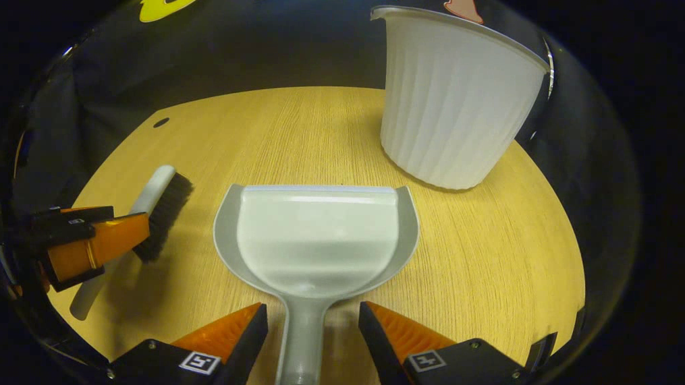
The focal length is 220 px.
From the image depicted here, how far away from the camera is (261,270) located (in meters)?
0.152

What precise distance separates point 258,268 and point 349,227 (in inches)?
3.44

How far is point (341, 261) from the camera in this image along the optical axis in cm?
16.7

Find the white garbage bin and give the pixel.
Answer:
(452, 102)

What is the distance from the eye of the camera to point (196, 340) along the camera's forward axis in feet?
0.197

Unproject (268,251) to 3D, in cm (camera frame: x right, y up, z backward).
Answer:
(-6.0, -5.5, -16.5)

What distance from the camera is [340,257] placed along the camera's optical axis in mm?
169

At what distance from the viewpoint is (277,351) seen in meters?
0.112

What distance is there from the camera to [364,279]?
0.155 metres

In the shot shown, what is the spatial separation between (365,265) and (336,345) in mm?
77

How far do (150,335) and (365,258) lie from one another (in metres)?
0.223

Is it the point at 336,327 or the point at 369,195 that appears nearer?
the point at 336,327

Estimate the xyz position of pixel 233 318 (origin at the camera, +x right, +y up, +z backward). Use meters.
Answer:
(-0.060, -0.081, -0.091)

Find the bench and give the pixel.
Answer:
(486,250)

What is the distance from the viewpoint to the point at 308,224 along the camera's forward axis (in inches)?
7.27

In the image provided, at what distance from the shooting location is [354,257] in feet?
0.557

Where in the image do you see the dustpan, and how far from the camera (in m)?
(317, 237), 0.179 m

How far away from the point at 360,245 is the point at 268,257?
7.8 centimetres

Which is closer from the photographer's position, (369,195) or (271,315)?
(271,315)
